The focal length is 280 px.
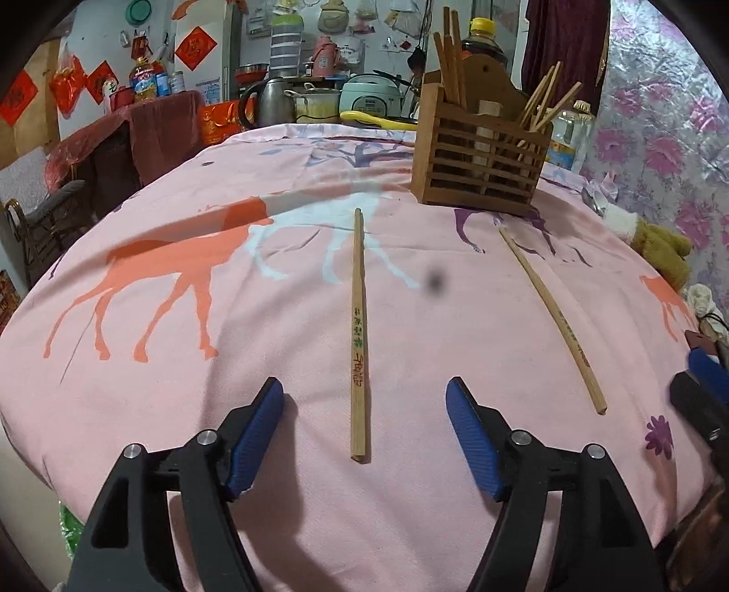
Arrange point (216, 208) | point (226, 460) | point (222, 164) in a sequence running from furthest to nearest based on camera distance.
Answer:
point (222, 164) → point (216, 208) → point (226, 460)

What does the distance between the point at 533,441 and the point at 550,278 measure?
19.1 centimetres

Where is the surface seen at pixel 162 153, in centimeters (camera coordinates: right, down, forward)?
(-124.5, -95.8, 117.5)

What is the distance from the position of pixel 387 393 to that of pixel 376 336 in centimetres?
3.5

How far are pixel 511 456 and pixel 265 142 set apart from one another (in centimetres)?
62.0

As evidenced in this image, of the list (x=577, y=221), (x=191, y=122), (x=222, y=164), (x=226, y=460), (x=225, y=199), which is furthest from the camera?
(x=191, y=122)

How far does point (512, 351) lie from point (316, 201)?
22.1 cm

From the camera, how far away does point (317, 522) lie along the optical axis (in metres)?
0.080

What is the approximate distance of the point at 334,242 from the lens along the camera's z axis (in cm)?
21.3

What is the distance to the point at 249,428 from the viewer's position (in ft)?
0.256

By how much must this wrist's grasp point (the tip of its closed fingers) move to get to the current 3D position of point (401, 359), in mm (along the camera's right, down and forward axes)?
(18, -10, 10)

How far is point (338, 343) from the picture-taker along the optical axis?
14.3cm

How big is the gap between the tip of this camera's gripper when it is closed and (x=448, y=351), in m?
0.049

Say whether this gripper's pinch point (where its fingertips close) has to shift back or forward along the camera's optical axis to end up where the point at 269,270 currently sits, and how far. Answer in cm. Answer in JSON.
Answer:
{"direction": "forward", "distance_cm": 5.1}

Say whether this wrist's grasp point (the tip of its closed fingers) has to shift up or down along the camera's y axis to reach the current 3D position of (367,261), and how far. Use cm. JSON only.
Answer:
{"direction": "up", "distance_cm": 6.9}

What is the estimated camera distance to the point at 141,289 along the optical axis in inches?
6.18

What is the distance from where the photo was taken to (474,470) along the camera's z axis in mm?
78

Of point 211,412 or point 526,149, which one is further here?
point 526,149

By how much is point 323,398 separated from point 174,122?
2.030 metres

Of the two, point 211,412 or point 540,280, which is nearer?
point 211,412

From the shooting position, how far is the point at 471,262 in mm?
211

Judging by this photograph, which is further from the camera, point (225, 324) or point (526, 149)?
point (526, 149)

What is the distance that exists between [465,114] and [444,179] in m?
0.076

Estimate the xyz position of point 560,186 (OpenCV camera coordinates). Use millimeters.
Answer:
(454, -288, 492)

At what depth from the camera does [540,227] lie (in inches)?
11.13

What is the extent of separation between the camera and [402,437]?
0.361 ft

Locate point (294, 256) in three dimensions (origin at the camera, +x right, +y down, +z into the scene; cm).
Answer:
(-5.2, -3.9, 19.5)
